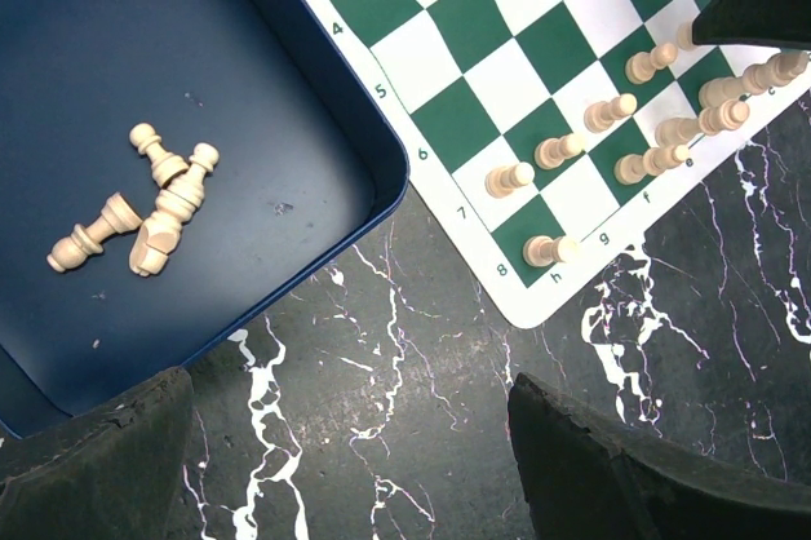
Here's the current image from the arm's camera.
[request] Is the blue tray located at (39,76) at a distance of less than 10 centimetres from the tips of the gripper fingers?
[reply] no
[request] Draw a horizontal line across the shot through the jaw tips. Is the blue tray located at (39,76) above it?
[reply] yes
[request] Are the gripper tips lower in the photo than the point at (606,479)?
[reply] no
